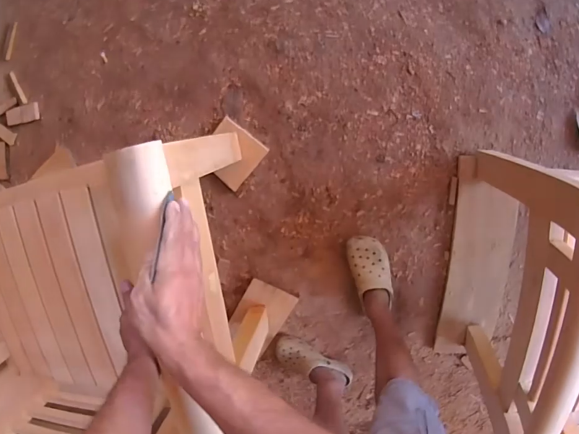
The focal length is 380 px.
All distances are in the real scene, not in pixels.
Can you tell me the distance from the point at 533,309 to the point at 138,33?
123.3 centimetres

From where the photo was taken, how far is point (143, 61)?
1021mm

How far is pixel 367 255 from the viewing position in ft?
3.455

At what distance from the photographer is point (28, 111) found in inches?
42.23

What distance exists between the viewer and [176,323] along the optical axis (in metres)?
0.354

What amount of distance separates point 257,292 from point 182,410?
25.67 inches

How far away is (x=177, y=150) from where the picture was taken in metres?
0.656

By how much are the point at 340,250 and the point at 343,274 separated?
7.6 cm

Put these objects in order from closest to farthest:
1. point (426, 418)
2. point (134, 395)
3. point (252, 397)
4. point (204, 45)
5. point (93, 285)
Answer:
point (252, 397), point (134, 395), point (426, 418), point (93, 285), point (204, 45)

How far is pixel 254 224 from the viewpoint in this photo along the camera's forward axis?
1.117m

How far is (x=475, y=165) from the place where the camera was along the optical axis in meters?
0.981

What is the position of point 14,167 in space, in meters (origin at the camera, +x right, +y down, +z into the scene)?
(-1.014, -0.227, 1.161)

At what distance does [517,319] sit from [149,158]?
784 millimetres

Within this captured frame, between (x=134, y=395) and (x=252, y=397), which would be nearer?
(x=252, y=397)

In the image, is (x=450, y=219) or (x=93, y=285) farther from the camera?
(x=450, y=219)

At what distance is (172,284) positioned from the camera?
1.187 feet

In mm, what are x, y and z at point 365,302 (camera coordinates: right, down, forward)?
(222, 237, 1062)

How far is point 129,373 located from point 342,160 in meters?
0.783

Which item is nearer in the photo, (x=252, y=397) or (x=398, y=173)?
(x=252, y=397)

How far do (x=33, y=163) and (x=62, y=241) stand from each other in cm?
65.0

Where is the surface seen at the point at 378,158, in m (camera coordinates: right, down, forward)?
(0.247, -0.162, 1.024)

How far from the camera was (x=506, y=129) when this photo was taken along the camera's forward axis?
95.0 centimetres

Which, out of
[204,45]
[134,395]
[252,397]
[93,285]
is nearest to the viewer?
[252,397]
